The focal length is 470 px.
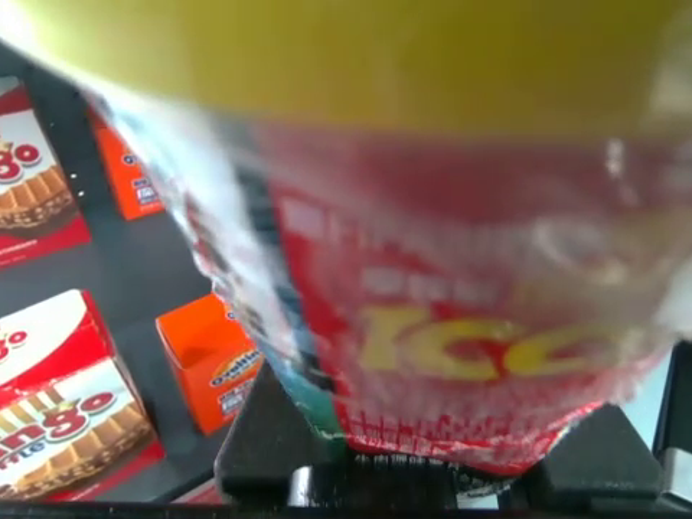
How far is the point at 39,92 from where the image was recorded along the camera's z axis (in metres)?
0.418

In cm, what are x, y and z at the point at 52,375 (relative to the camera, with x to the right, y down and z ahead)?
(-13.0, 5.2, 21.3)

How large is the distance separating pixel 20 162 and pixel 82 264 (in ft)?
0.319

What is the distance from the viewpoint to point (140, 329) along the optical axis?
0.393 m

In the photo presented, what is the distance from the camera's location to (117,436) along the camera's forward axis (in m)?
0.269

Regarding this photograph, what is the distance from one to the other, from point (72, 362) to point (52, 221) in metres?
0.257

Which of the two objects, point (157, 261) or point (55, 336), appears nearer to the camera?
point (55, 336)

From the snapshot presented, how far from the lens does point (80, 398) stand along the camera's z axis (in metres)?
0.230

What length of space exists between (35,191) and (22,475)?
0.820 feet

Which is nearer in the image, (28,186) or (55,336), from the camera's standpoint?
(55,336)

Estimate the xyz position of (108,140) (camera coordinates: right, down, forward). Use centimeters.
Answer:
(-21.5, -10.8, 43.9)

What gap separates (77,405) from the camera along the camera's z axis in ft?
0.763

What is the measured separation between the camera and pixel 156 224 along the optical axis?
477 mm

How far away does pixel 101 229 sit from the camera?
1.510 ft

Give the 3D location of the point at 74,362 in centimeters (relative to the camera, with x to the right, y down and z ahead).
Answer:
(-12.4, 4.7, 21.9)

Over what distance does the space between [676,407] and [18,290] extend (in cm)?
64.0

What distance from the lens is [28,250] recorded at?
0.423 meters

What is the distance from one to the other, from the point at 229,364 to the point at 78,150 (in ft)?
0.981

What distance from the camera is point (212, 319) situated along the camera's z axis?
0.291 meters

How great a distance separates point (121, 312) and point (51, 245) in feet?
0.328
